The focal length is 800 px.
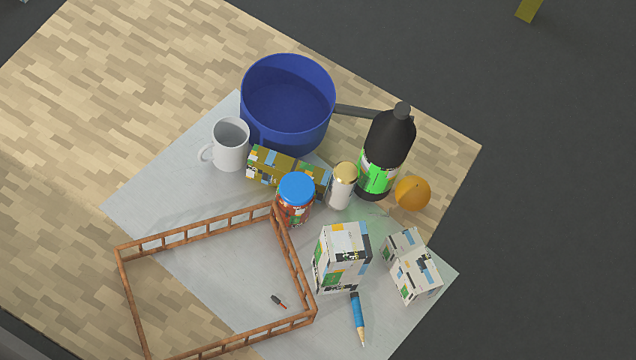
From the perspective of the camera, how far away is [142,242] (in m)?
1.530

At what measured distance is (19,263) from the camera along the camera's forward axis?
156.0 cm

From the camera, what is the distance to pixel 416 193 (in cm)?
166.3

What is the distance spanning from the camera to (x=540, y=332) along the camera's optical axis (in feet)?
8.192

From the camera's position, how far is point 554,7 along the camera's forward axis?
3.094m

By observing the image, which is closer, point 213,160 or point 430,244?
point 213,160

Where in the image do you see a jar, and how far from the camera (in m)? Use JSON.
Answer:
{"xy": [295, 198], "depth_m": 1.564}

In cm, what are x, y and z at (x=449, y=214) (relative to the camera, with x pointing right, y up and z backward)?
(43.2, -11.4, -263.8)

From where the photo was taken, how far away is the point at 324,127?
1.686 metres

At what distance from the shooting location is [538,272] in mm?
2587

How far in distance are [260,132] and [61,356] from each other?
1.056 metres

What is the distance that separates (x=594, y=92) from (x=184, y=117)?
176.9 centimetres

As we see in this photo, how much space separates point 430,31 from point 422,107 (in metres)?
0.334

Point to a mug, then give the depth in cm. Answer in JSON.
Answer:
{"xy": [227, 136], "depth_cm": 171.6}

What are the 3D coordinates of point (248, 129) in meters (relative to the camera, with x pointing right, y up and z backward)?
(-0.141, 0.103, -1.636)

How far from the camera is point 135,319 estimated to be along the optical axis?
1.461 meters

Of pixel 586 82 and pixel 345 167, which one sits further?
pixel 586 82

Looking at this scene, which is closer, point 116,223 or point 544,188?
point 116,223

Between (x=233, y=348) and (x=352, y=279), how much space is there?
0.861ft
